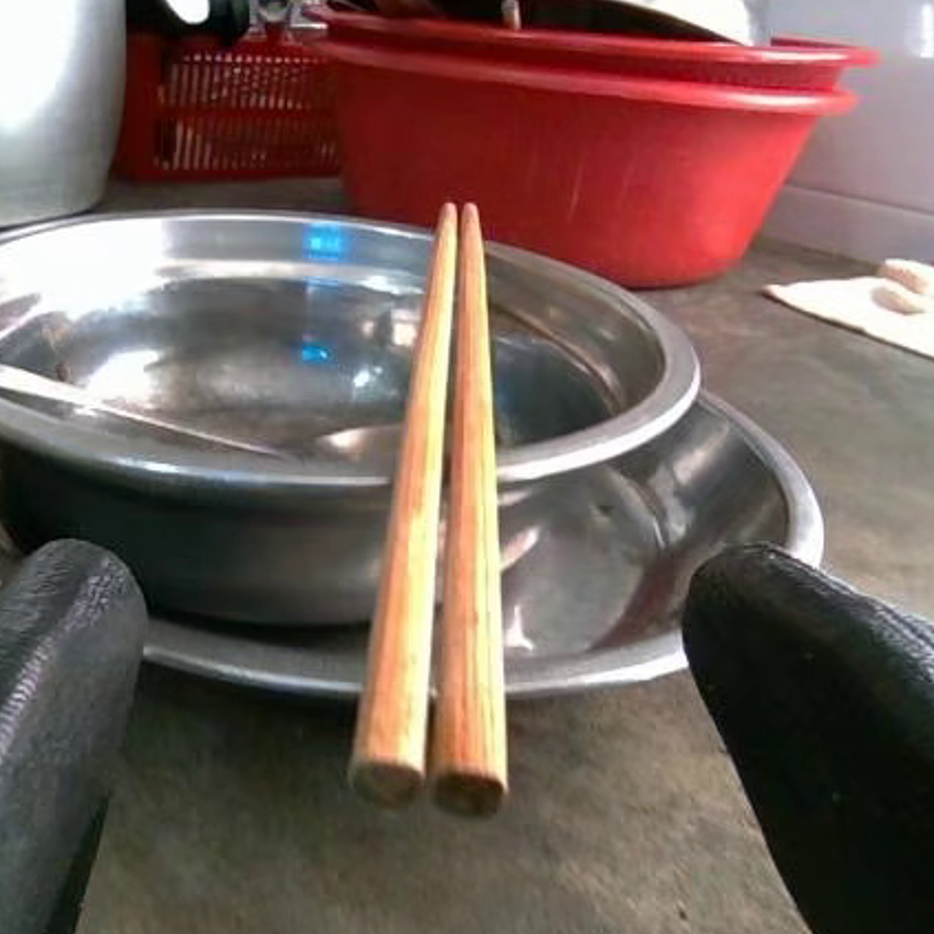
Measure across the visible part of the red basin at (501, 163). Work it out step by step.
Real span ≈ 20.5 cm
Edge pixels: (343, 147), (776, 193)
Apparent span = sqrt((776 - 343)^2 + (193 - 147)^2) = 435 px
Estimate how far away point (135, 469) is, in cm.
12.2
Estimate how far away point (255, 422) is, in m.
0.23
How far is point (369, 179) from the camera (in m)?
0.43
